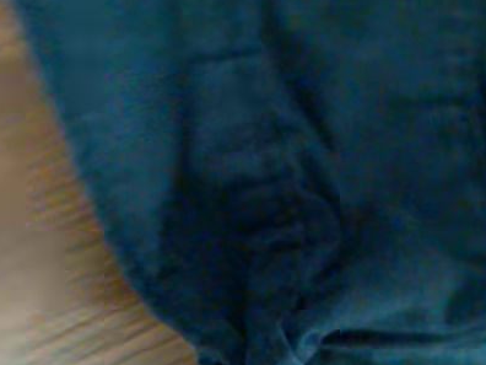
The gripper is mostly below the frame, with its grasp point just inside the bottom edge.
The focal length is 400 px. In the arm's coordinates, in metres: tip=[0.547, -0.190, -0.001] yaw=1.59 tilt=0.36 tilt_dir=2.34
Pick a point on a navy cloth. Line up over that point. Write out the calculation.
Navy cloth: at (273, 277)
Going straight down, the gripper lands at: (247, 333)
Gap right in the picture ≈ 0.008 m
Gap up in the picture ≈ 0.014 m
Picture right, in the arm's axes = (cos(yaw), sin(yaw)) = (cos(1.59), sin(1.59)) = (-0.019, 1.000)
Picture up, in the arm's axes = (-sin(yaw), cos(yaw)) = (-1.000, -0.019)
Move = gap right × picture right + gap up × picture up = 0.008 × (-0.019, 1.000) + 0.014 × (-1.000, -0.019) = (-0.014, 0.008) m
Goal = tip + move = (0.547, -0.190) + (-0.014, 0.008) = (0.533, -0.182) m
Distance to move = √((-0.014)² + 0.008²) = 0.016 m
Lined up to begin with (within 0.02 m)? 0.016 < 0.02, so yes
